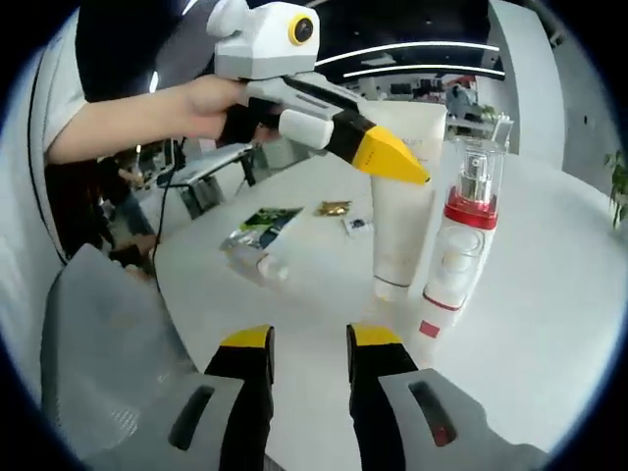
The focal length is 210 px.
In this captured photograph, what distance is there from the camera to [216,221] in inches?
19.89

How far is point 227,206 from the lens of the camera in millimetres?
583

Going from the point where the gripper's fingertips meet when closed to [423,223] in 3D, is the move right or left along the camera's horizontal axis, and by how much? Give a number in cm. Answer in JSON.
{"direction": "right", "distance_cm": 7.2}

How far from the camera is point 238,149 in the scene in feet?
1.979

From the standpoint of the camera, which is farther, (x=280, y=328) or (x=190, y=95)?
(x=280, y=328)

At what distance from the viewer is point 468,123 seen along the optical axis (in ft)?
5.484

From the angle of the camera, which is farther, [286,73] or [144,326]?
[144,326]

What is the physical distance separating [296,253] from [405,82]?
5600 millimetres

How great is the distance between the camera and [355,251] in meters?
0.288

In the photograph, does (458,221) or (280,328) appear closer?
(458,221)

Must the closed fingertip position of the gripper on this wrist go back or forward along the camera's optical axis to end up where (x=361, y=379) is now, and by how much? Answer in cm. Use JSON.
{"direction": "back", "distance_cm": 6.8}

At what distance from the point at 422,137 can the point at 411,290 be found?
0.165 m

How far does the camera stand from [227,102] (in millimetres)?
132

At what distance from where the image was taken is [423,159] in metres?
0.115

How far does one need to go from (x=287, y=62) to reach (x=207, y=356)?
29.4cm

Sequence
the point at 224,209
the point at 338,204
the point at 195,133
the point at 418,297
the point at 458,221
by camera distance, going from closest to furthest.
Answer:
the point at 458,221, the point at 195,133, the point at 418,297, the point at 338,204, the point at 224,209

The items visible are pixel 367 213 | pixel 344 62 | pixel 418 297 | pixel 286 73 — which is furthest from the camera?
pixel 344 62

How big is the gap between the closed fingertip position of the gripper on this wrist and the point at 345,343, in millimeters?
72

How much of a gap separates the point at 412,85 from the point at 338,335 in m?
5.567

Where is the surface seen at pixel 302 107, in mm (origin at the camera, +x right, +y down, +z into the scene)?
(-5, -76, 106)

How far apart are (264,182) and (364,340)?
690mm

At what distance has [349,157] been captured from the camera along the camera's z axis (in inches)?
4.72

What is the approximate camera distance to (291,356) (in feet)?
0.581

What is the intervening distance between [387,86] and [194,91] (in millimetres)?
5752

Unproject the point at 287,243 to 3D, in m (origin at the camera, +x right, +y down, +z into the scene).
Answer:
(-0.039, 0.012, 0.343)

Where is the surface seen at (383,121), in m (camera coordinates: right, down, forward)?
(0.048, -0.076, 0.116)

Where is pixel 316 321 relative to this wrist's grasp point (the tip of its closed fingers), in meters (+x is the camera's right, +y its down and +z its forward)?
(-0.005, 0.034, 0.080)
